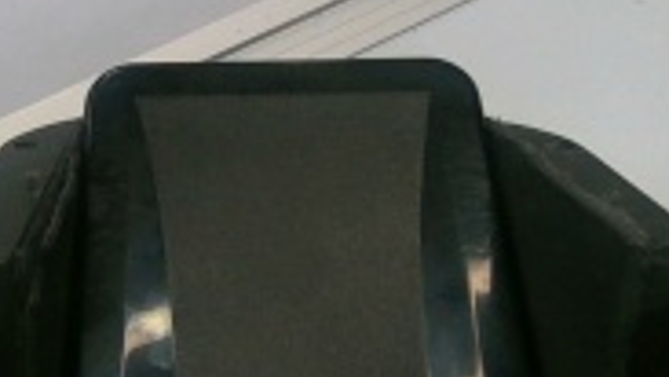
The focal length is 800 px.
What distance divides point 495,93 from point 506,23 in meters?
0.016

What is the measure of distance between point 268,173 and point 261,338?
0.70 inches

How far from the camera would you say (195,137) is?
8.4 centimetres

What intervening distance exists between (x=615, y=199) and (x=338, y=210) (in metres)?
0.026

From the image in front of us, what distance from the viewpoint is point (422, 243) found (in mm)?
82

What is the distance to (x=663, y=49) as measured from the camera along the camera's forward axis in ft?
0.515

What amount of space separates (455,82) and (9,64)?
92 mm

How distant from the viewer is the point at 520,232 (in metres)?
0.088

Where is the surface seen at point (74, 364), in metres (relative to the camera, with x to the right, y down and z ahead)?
(-0.025, 0.017, 0.073)

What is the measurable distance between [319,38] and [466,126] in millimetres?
65

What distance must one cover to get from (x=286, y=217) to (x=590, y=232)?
28 mm

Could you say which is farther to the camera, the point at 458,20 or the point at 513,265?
the point at 458,20

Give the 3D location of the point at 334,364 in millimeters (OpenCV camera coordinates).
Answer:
(0, 16, 75)

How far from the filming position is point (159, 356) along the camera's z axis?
0.073m

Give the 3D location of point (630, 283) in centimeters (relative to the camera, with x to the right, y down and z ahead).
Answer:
(2.4, 0.8, 7.2)

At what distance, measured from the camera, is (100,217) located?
79mm

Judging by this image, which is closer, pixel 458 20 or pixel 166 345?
pixel 166 345

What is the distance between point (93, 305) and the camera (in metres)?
0.075

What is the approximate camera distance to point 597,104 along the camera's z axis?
0.150 meters

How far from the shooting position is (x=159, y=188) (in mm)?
81
